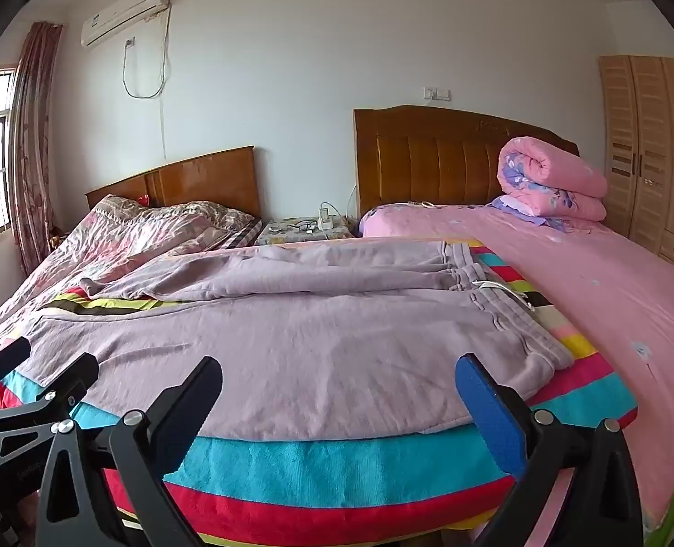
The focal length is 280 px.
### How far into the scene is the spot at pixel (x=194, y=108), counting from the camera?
140.0 cm.

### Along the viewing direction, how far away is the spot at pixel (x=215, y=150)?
153.5 cm.

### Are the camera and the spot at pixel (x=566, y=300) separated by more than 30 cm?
Yes.

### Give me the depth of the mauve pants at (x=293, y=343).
32.0 cm.

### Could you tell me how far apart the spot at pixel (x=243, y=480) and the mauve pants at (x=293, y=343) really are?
17.3 cm.

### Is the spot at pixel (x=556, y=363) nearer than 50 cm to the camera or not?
Yes.

